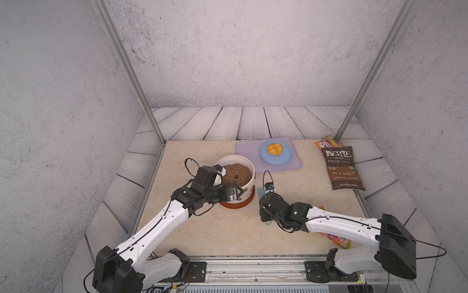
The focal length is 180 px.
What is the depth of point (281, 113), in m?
1.11
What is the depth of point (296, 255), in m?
0.81
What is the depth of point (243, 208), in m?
0.92
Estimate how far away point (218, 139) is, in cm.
126.9
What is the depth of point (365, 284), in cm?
71.5
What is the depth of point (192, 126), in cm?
118.6
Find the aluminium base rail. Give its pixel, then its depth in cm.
(229, 270), 76.0 cm
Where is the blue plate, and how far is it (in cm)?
(274, 152), 113.2 cm
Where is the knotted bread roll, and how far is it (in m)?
(274, 148), 1.138 m
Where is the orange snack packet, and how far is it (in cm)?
(329, 142), 117.3 cm
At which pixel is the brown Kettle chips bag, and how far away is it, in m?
(343, 175), 1.028 m
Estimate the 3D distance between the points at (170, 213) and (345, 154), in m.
1.02
